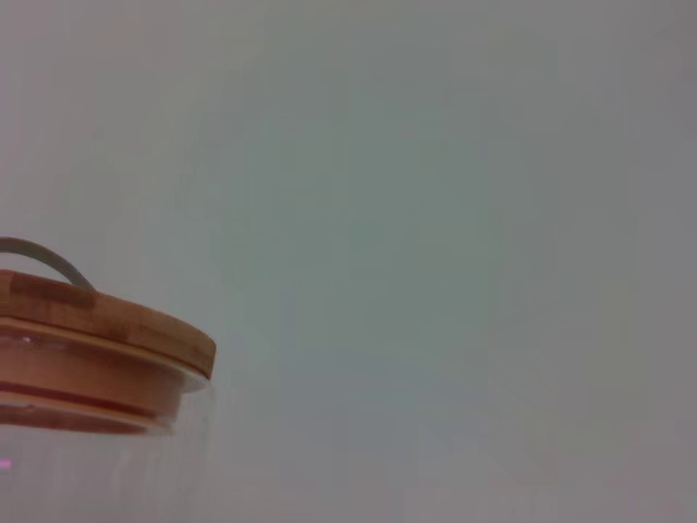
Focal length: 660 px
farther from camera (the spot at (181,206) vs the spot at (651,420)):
spot at (181,206)
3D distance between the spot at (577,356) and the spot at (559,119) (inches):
5
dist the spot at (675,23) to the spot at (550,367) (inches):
9
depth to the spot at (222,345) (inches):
14
